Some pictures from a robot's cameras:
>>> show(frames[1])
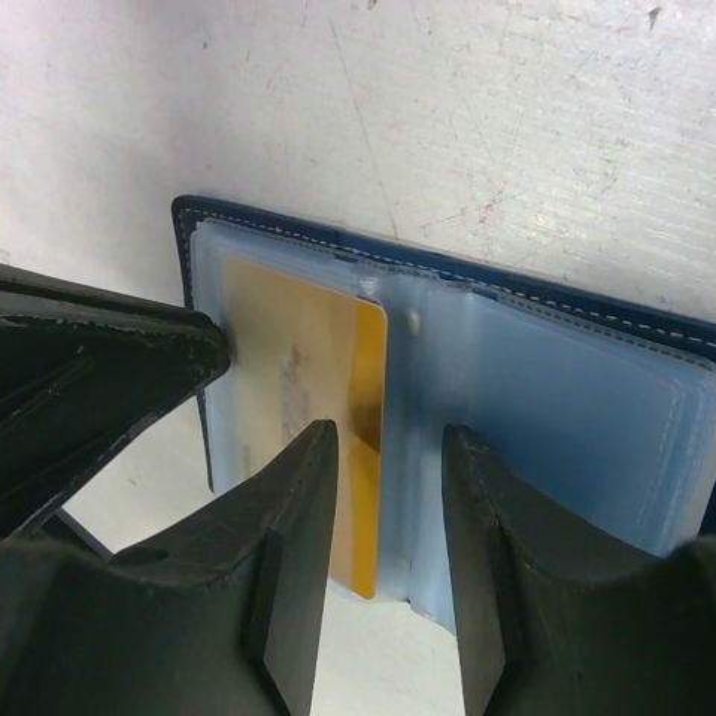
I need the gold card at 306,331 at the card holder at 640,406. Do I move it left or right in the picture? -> right
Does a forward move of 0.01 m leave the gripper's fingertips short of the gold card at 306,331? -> yes
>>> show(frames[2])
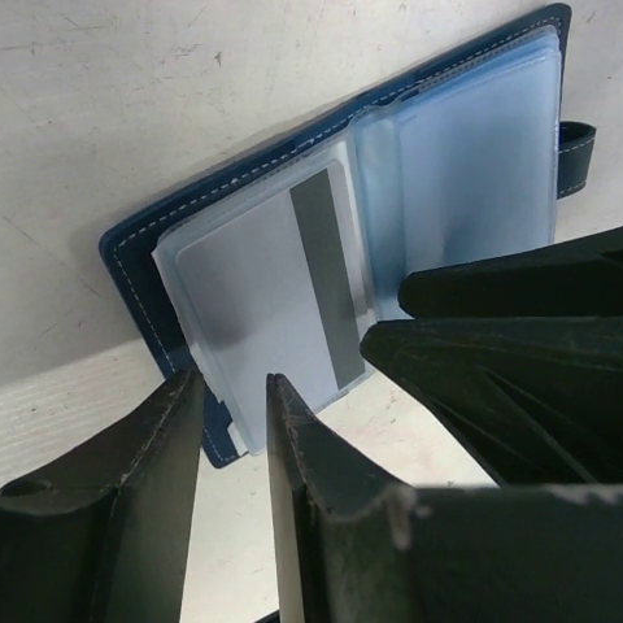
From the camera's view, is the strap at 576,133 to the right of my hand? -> yes
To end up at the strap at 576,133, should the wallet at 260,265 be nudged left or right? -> right
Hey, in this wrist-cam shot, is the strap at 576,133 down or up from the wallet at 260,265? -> up
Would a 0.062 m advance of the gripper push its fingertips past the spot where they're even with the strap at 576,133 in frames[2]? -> no
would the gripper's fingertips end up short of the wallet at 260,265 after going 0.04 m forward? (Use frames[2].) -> no
